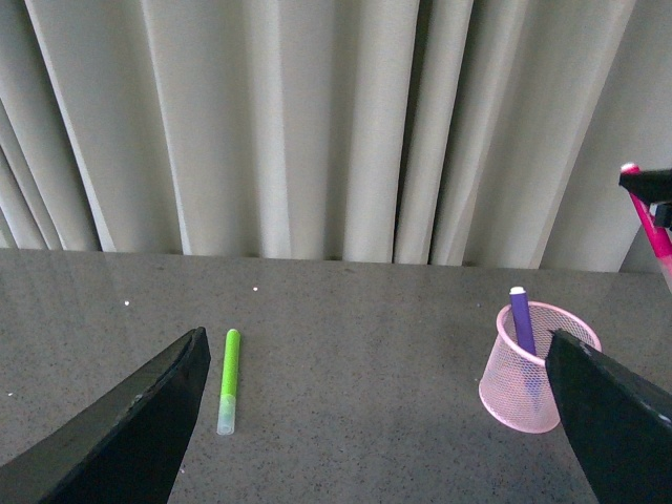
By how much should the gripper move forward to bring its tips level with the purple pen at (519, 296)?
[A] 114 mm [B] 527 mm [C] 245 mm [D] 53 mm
C
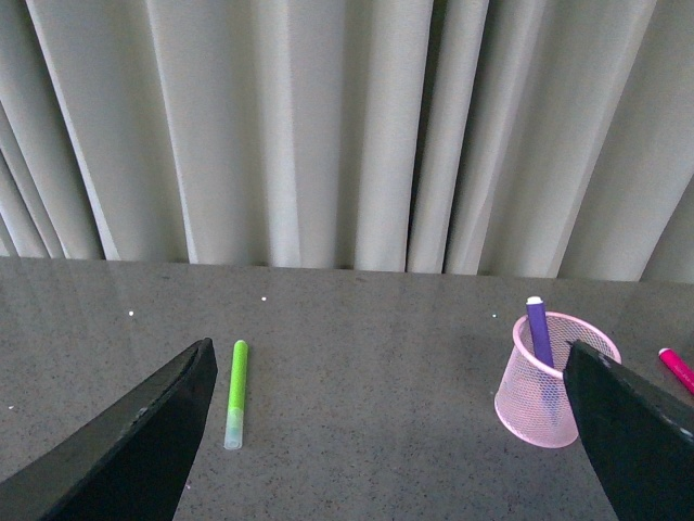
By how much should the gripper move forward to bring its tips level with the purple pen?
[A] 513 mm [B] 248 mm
B
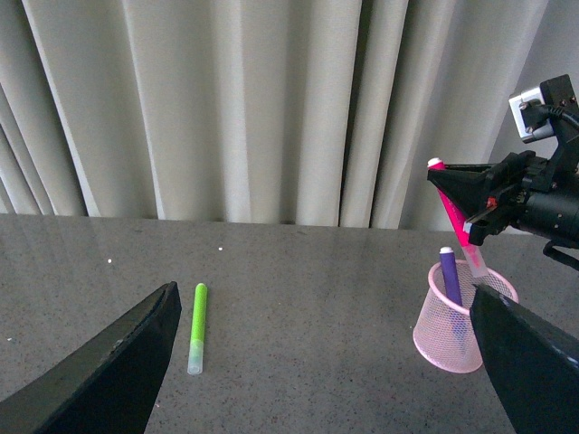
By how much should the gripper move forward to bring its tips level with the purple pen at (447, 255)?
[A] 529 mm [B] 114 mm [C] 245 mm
C
